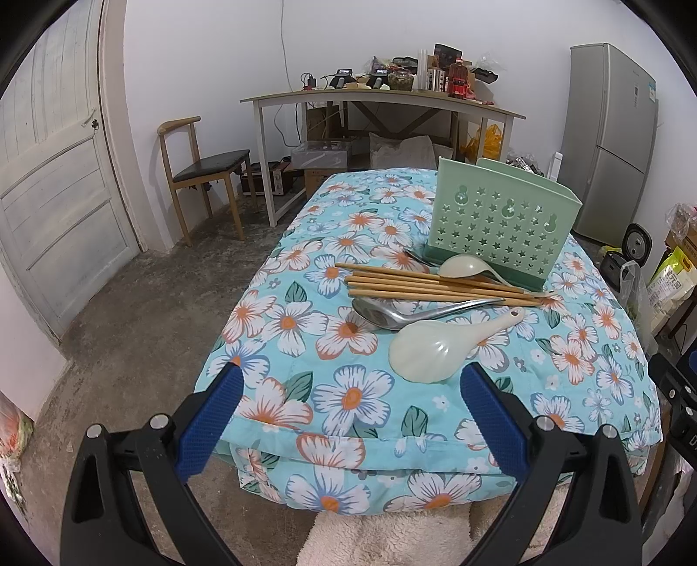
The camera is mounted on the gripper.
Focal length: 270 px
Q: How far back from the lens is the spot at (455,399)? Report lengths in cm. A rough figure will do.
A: 20 cm from the camera.
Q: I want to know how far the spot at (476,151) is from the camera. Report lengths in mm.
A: It's roughly 1373 mm from the lens.
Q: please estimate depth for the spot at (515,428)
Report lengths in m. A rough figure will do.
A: Close to 0.06 m.
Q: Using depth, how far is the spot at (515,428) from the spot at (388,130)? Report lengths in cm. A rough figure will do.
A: Around 208 cm, point to point.
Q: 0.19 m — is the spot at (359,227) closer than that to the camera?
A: no
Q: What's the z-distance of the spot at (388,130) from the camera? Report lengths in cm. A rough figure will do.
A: Its depth is about 171 cm.
